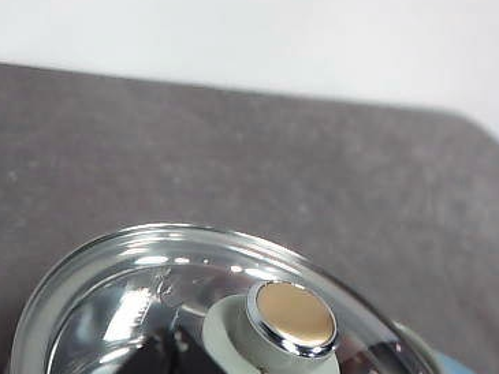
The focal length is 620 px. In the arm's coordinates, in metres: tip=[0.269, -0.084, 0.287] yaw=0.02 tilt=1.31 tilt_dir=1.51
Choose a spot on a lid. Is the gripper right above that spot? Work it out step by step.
Lid: at (242, 346)
Spot straight below the gripper: below the image
Offset right in the image ~ 0.062 m
Offset up in the image ~ 0.100 m
Image right, in the arm's axes = (cos(yaw), sin(yaw)) = (cos(0.02), sin(0.02)) = (1.000, 0.020)
Image up, in the arm's axes = (-sin(yaw), cos(yaw)) = (-0.020, 1.000)
Move = offset right * image right + offset up * image up = 0.062 * (1.000, 0.020) + 0.100 * (-0.020, 1.000) = (0.060, 0.101) m
Target = tip + move = (0.269, -0.084) + (0.060, 0.101) = (0.329, 0.017) m
Length of the move = sqrt(0.060**2 + 0.101**2) = 0.117 m
Lined up (within 0.02 m)? 0.117 >= 0.02, so no
